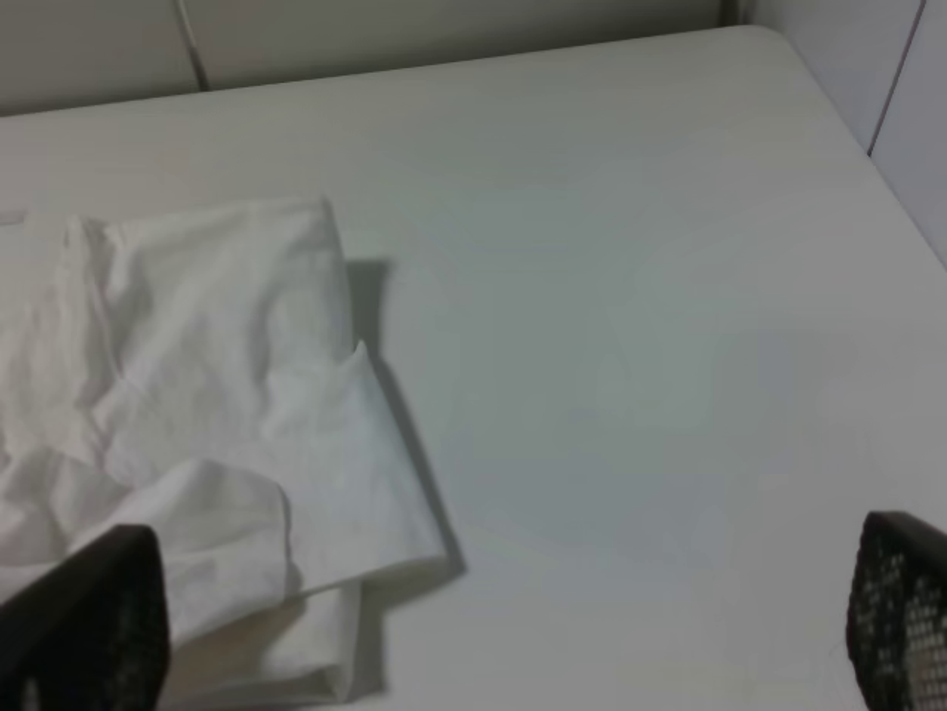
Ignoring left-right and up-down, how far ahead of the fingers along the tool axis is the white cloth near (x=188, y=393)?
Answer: Around 32 cm to go.
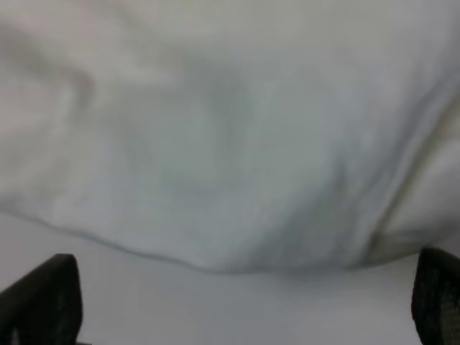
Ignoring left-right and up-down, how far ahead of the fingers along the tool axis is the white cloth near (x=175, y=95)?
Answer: Around 7 cm to go.
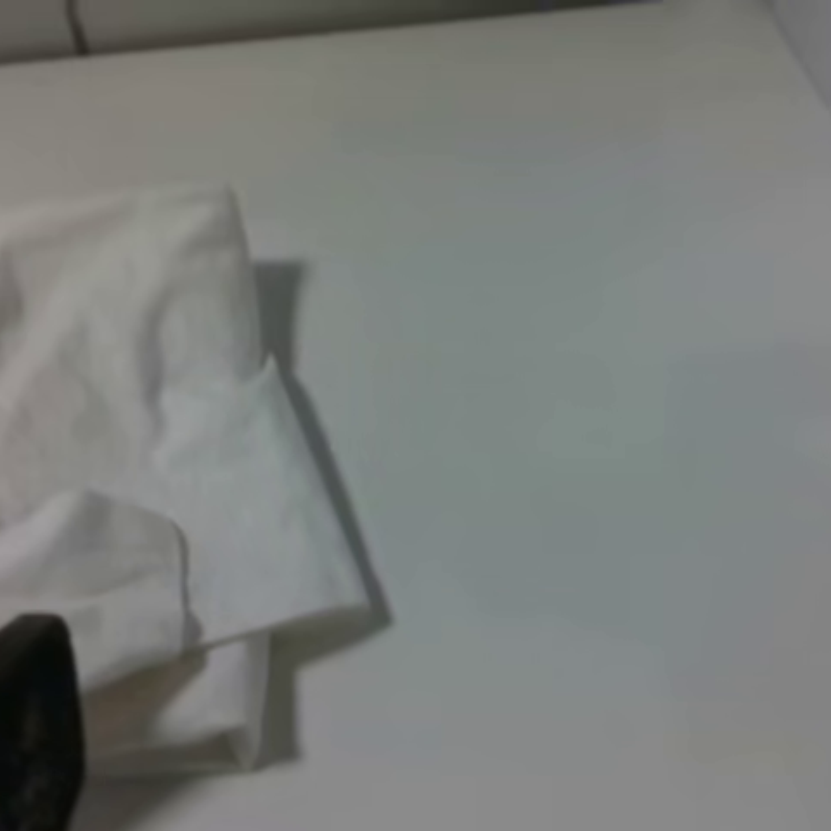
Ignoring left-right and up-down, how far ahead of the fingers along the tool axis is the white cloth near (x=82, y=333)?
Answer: Around 35 cm to go.
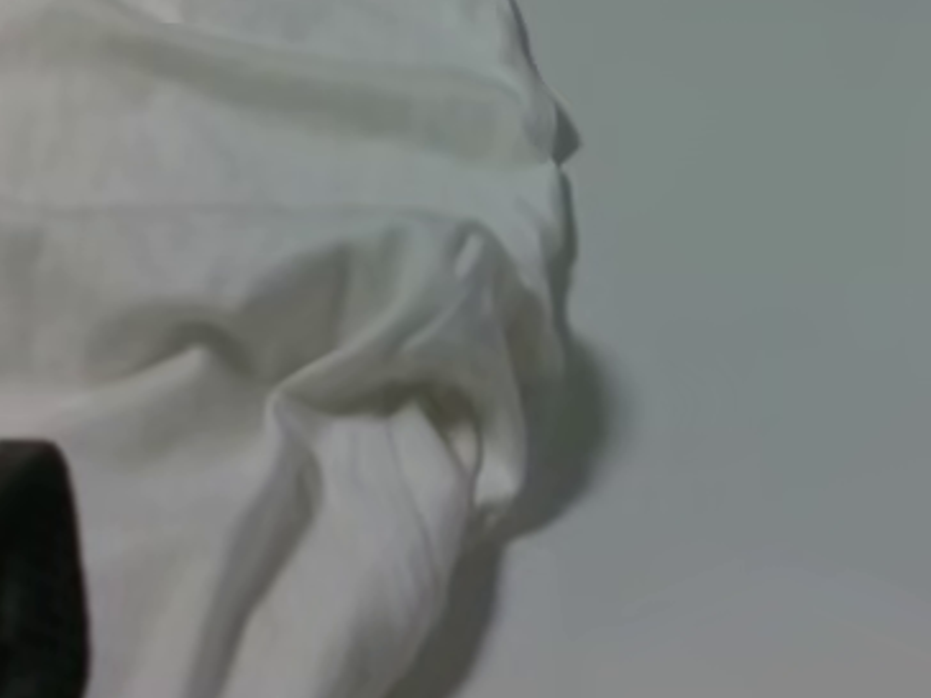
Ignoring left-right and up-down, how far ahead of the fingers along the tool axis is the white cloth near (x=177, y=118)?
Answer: Around 34 cm to go.
